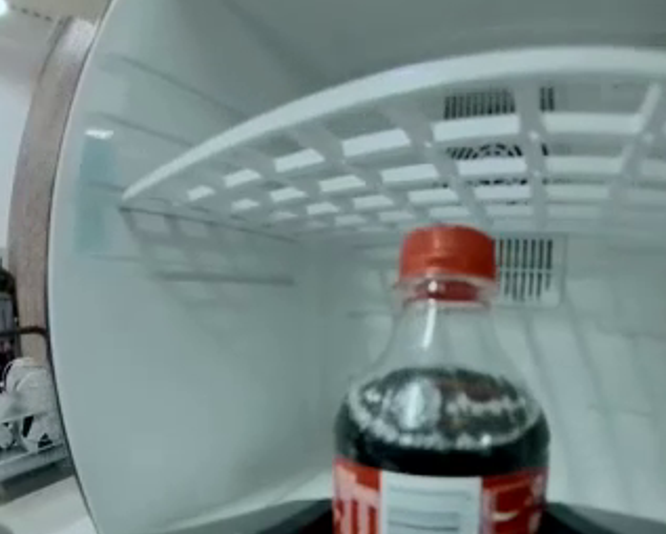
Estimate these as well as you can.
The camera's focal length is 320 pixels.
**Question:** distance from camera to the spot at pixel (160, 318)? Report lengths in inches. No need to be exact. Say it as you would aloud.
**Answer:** Eight inches.

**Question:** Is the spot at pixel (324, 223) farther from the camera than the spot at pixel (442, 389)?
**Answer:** Yep.

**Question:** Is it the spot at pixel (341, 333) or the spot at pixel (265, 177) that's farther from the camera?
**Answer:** The spot at pixel (341, 333).

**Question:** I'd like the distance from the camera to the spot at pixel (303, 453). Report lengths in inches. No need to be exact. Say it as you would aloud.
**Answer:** Eleven inches.

